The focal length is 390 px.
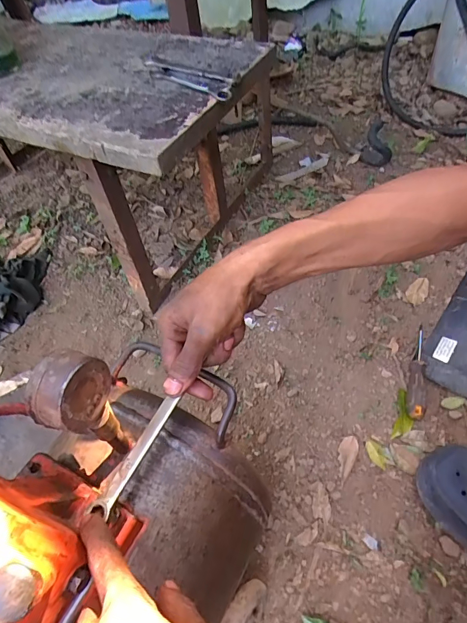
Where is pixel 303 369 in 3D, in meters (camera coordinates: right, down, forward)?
(0.127, 0.105, 0.719)

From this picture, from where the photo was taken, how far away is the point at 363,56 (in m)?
1.301

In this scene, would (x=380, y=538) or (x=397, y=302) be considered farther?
(x=397, y=302)

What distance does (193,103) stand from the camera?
461 millimetres

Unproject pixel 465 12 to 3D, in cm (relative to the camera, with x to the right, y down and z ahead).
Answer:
(59.8, -77.1, 101.8)

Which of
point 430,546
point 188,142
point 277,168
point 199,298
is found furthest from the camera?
point 277,168

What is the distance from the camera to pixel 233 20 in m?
1.421

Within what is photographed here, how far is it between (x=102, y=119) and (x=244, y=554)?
48.9 centimetres

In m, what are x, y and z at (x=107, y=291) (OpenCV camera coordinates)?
(-0.277, -0.044, 0.867)

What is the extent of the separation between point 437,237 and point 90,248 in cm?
80.5

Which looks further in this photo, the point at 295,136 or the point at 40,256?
the point at 295,136

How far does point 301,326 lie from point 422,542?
1.279 feet

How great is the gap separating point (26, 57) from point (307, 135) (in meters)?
0.819

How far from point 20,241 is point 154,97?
66.3cm

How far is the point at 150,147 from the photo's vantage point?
41.9cm

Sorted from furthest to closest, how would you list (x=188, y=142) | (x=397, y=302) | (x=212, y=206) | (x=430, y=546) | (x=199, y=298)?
(x=212, y=206)
(x=397, y=302)
(x=430, y=546)
(x=188, y=142)
(x=199, y=298)

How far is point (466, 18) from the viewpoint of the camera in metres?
1.036

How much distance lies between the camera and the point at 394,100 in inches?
48.99

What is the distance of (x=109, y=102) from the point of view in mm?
485

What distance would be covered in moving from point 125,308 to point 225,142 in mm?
657

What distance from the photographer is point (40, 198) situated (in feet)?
3.642

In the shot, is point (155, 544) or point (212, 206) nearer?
point (155, 544)

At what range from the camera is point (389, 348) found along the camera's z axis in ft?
2.372
